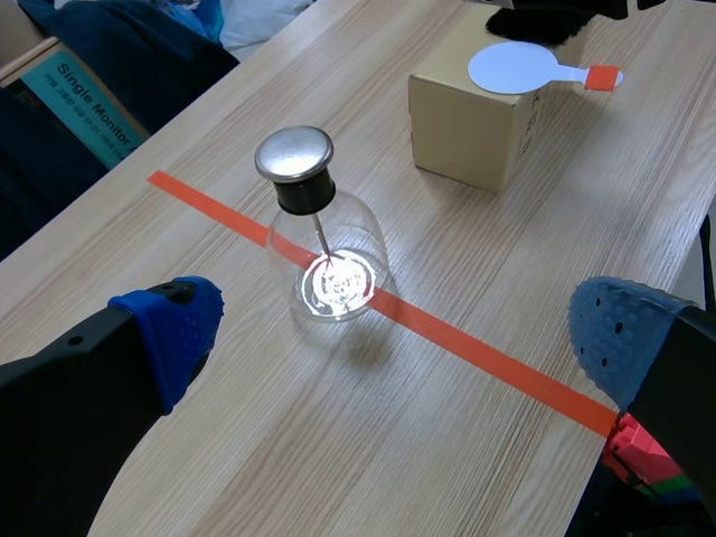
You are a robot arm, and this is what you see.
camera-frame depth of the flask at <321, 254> 13 inches, roughly.
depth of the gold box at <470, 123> 15 inches, roughly.
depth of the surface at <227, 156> 20 inches, roughly.
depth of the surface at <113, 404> 3 inches, roughly.
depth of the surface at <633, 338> 4 inches, roughly.
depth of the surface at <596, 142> 17 inches, roughly.
